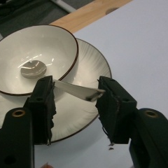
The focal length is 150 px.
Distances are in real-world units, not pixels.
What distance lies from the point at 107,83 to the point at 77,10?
357 millimetres

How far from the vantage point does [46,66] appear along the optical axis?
21.9cm

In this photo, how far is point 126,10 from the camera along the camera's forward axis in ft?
1.148

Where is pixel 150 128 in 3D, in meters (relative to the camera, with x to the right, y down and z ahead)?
(0.026, 0.018, 0.065)

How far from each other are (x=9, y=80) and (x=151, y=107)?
0.192 m

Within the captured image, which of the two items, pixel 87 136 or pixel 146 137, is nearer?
pixel 146 137

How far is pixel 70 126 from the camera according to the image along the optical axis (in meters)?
0.181

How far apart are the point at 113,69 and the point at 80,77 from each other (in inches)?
2.28

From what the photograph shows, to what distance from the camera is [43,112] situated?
0.242ft

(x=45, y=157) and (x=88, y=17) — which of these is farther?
(x=88, y=17)

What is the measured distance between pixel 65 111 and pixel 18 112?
134mm

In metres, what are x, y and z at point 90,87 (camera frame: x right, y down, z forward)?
(0.008, 0.004, 0.219)

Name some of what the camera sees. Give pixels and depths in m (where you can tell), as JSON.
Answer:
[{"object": "white ribbed plate", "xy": [77, 117], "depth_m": 0.192}, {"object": "white bowl", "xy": [18, 52], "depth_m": 0.207}, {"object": "white spoon", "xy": [75, 90]}]

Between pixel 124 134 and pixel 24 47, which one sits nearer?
pixel 124 134

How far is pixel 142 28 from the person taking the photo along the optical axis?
0.311m

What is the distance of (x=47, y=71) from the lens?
217 mm

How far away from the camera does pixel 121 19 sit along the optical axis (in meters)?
0.332

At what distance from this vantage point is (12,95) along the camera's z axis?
0.140 m
